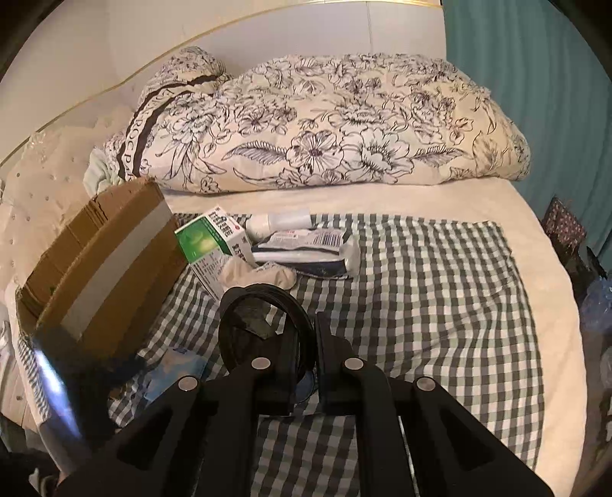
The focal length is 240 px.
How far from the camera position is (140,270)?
0.246 m

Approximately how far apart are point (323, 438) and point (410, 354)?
0.115m

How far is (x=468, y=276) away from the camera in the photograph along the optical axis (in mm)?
239

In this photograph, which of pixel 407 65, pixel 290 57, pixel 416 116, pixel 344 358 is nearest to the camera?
pixel 344 358

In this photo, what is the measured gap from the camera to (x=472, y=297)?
218 mm

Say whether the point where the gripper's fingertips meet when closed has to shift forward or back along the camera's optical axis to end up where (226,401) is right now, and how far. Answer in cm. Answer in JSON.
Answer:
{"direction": "back", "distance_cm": 7.4}

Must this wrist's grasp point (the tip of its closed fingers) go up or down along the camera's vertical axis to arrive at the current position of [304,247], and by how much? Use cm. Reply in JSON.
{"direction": "up", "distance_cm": 4.7}

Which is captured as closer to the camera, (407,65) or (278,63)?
(407,65)

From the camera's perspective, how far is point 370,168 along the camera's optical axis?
0.397m

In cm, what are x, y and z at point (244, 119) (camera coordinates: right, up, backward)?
(-12.5, 28.2, -41.3)

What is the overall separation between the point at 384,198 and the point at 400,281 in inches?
7.43

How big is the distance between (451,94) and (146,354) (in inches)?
29.21

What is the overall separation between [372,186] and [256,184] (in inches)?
9.00

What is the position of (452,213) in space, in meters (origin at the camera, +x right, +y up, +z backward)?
(0.246, 0.073, -0.335)

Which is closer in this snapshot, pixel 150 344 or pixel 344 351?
pixel 344 351

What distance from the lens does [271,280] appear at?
0.245 m

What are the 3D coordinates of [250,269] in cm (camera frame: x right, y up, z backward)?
(-6.4, -1.5, -26.9)

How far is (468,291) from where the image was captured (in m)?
0.225

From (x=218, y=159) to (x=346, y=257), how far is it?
0.345 meters

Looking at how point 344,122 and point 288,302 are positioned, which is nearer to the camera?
point 288,302

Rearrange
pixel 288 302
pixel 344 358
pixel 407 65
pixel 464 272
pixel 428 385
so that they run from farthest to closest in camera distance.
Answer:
1. pixel 407 65
2. pixel 464 272
3. pixel 288 302
4. pixel 344 358
5. pixel 428 385

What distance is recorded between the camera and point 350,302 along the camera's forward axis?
264mm

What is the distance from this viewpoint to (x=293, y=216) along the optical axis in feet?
1.132

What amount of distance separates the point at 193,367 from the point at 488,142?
635mm

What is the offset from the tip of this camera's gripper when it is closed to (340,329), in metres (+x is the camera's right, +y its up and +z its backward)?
(0.037, -0.042, -0.115)

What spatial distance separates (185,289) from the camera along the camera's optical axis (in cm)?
31.4

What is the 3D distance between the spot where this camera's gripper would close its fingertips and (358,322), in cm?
13.3
